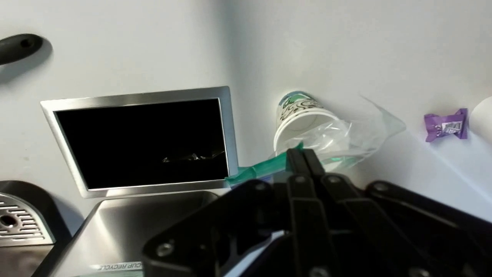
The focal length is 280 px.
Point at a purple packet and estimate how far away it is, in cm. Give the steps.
Pixel: (443, 126)
Endpoints: (426, 126), (466, 123)
Size in the image = sqrt((466 - 426)^2 + (126 - 123)^2) = 40 px
Physical size ≈ 6.0 cm
Distance from the camera = focal length * physical size / size in the image = 280 * 6.0 / 40 = 42.0 cm
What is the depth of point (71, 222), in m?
0.546
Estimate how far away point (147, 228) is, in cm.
43.9
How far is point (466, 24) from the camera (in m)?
0.383
